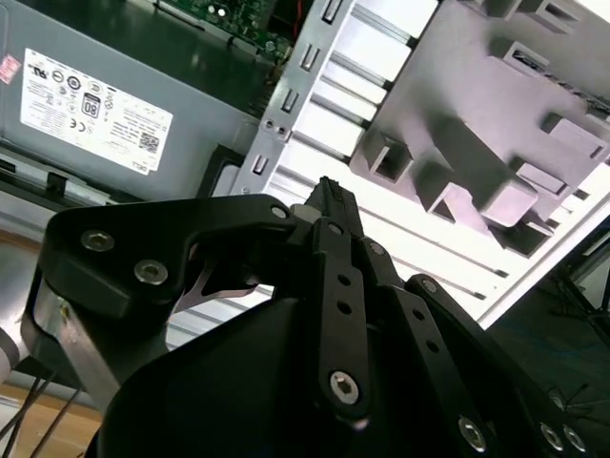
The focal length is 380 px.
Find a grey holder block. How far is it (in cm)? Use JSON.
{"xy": [502, 196], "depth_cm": 23.3}
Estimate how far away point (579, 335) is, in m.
1.594
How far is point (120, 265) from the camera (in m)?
0.075
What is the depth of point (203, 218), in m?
0.100
